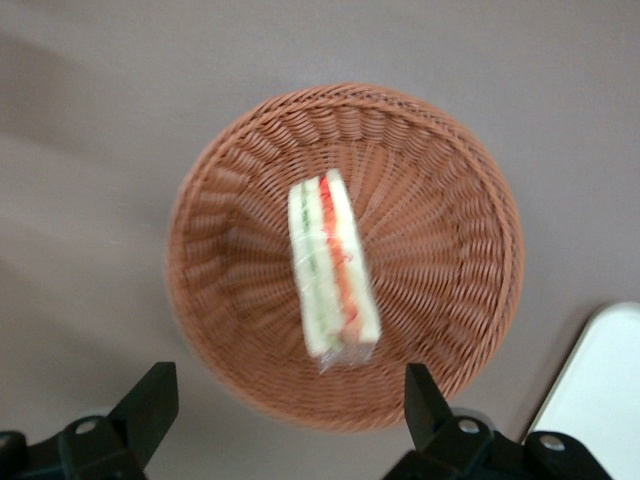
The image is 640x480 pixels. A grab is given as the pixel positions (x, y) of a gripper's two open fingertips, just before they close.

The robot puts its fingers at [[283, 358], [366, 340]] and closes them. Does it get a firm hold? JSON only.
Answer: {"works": false, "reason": "finger_hits_object"}

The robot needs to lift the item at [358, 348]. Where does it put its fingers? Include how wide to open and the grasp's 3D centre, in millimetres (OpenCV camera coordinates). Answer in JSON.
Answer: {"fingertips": [[284, 276], [377, 256]], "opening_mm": 74, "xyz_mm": [6, 17, 304]}

